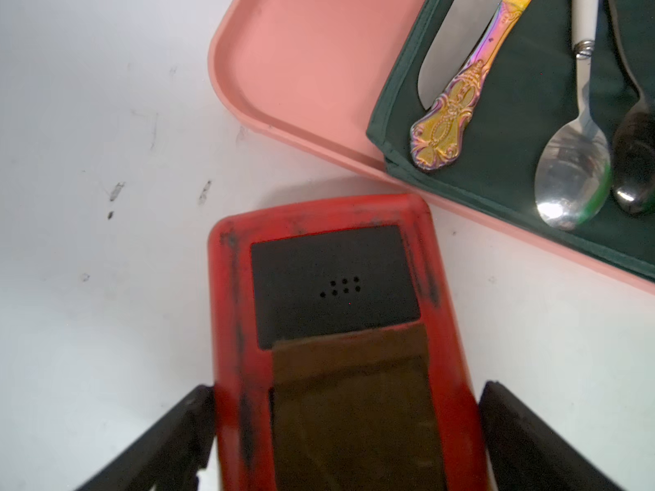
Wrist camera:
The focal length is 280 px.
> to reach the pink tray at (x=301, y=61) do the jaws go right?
No.
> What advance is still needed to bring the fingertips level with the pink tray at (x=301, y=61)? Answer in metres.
Close to 0.106 metres.
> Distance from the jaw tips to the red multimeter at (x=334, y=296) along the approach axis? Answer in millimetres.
It's 10 millimetres.
